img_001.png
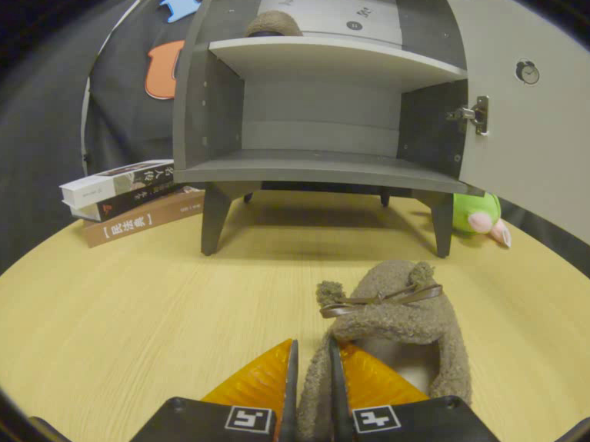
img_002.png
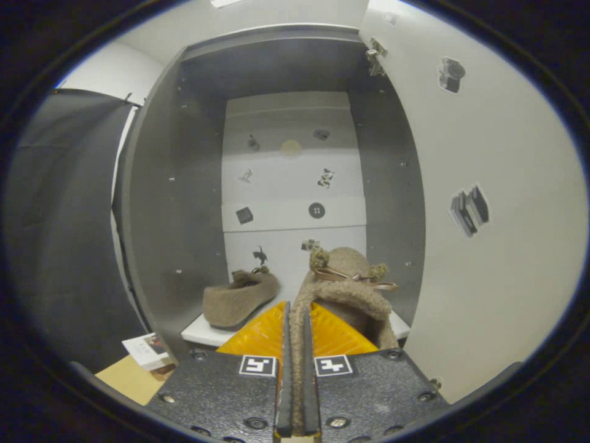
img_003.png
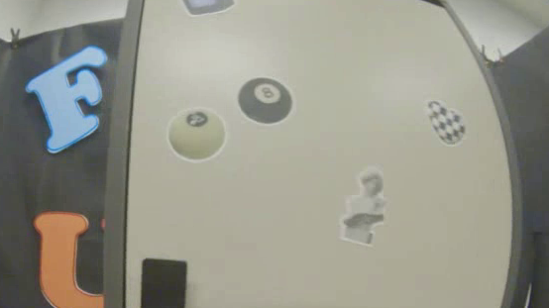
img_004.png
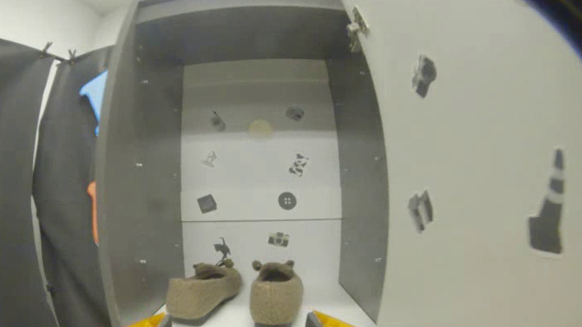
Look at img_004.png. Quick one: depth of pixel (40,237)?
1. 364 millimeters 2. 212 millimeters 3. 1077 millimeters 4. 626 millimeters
4
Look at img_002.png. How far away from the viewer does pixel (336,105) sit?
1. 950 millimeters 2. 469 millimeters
2
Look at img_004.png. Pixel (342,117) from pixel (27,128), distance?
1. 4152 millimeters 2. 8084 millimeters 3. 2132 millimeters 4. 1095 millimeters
4
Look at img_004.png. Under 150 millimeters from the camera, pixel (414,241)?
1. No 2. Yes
1
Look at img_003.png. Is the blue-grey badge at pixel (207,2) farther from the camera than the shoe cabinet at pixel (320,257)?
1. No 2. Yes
2
